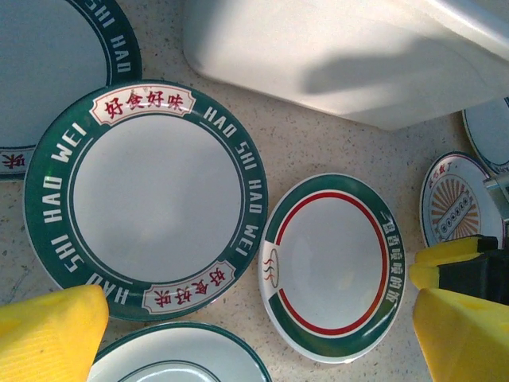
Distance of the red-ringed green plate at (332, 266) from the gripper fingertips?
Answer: 24.2 cm
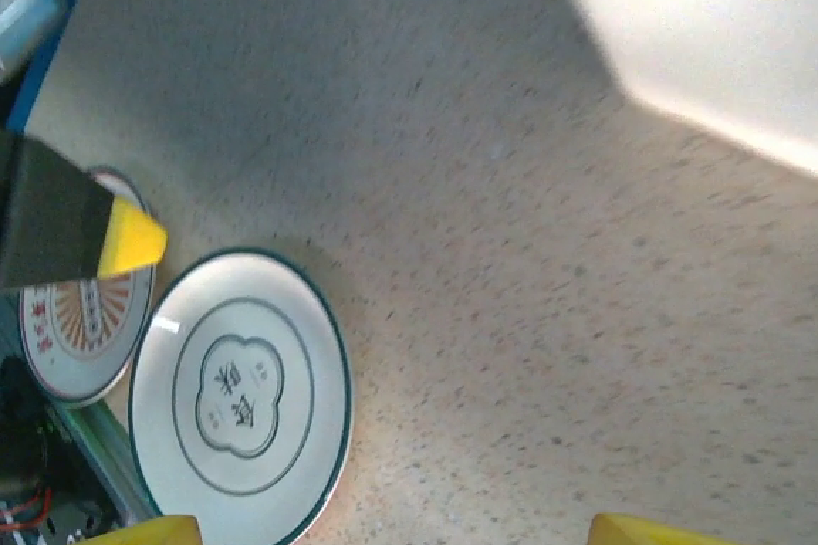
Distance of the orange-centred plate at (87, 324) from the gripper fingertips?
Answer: 40.8 cm
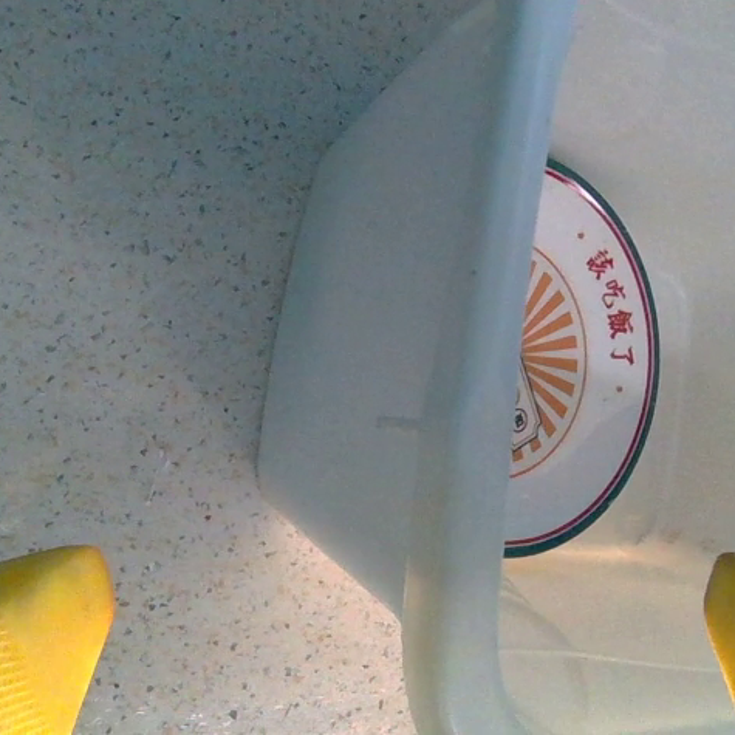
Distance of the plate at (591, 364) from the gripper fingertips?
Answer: 24.3 cm
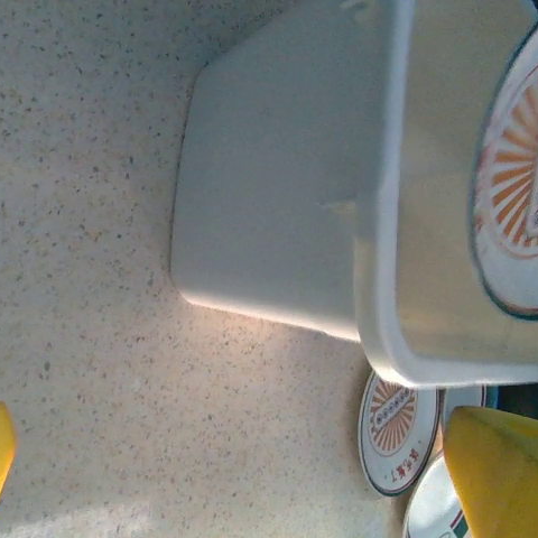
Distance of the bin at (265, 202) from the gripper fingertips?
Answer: 16.3 cm
